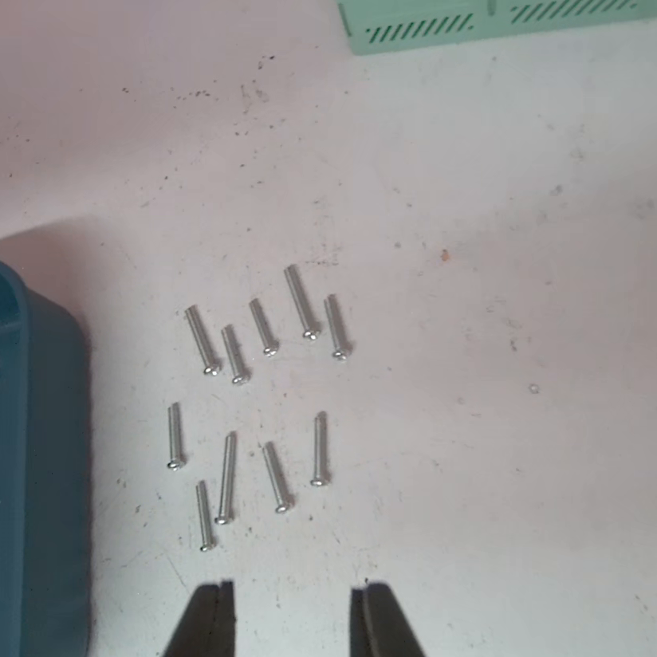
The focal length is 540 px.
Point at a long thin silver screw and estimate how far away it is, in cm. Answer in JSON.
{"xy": [293, 276], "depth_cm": 31.2}
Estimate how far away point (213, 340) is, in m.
0.319
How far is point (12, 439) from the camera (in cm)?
34.3
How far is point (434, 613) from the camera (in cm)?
24.9
